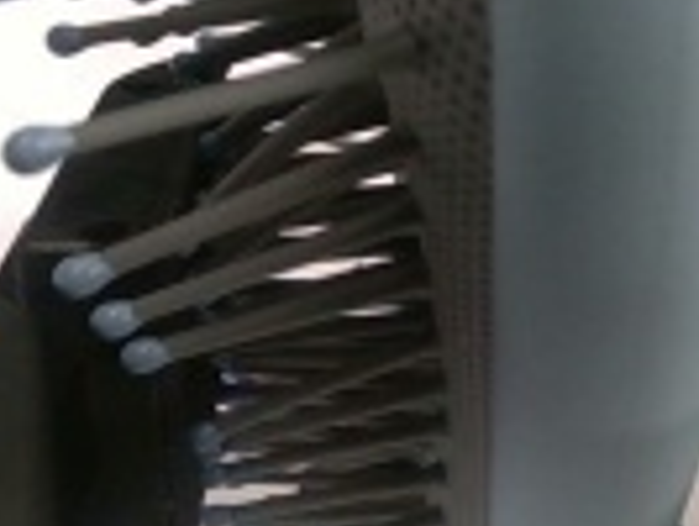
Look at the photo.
**i need the depth for the point at (160, 349)
Answer in a sentence.**
Its depth is about 0.086 metres.

**I want to know how far the point at (18, 86) is from the camera. Tell me briefly.**
Depth: 0.314 metres.

**How far back from the lens is the point at (39, 328)? Tell me briefly.**
Depth: 0.085 metres.

**How far does the point at (622, 276) lie from the point of view of this shot? Answer in a sentence.**
I'd estimate 0.068 metres.

**Estimate the camera's range to the point at (307, 49). Answer in a sentence.**
That's 0.088 metres.

**In this picture, how far from the camera is the point at (522, 302)? Answer in a sentence.**
I'd say 0.072 metres.

**what is distance between the point at (18, 86) and the point at (307, 49)
Answer in a sentence.**
It comes to 0.245 metres.

